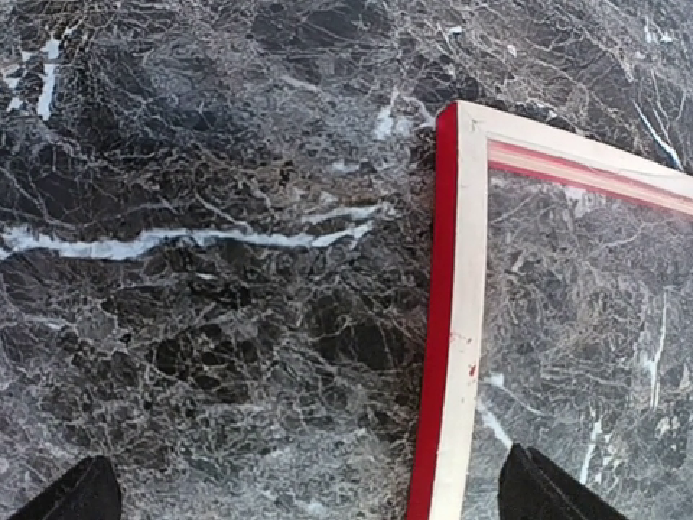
Operator: Tell me whether the pane seen at <618, 341> is left or right of the end effector.
A) right
B) left
Robot: A
Operator: Would the gripper still be short of the pane seen at <618, 341> after advancing 200 mm in the direction it points?
A) Yes
B) No
Robot: B
